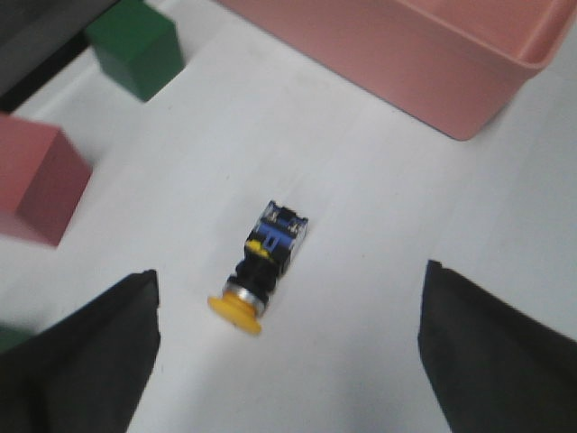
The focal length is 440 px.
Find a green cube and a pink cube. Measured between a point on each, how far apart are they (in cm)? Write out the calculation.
Green cube: at (132, 38), depth: about 33.2 cm
Pink cube: at (45, 176), depth: about 28.1 cm
Gap across the image: about 11.1 cm
Depth gap = 33.2 - 28.1 = 5.1 cm
Total distance = sqrt(gap across the image^2 + depth gap^2) = sqrt(11.1^2 + 5.1^2) = 12.2 cm
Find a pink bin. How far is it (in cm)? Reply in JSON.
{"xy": [447, 60], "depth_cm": 29.4}
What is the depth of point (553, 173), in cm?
35.0
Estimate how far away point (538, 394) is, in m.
0.068
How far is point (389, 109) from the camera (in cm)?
37.0
